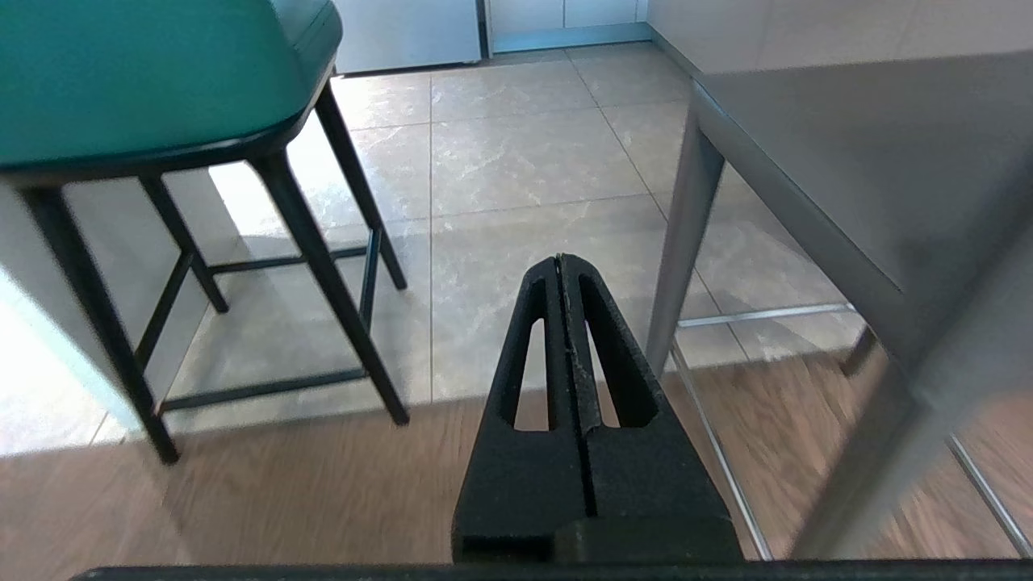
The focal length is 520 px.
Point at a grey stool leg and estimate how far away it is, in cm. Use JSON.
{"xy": [44, 198], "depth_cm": 58.6}
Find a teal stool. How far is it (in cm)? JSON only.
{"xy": [156, 87], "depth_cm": 47.5}
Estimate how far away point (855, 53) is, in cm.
107.0
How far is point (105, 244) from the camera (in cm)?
87.3
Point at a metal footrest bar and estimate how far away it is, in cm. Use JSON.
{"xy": [700, 323], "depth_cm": 97.4}
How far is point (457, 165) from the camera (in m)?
1.56
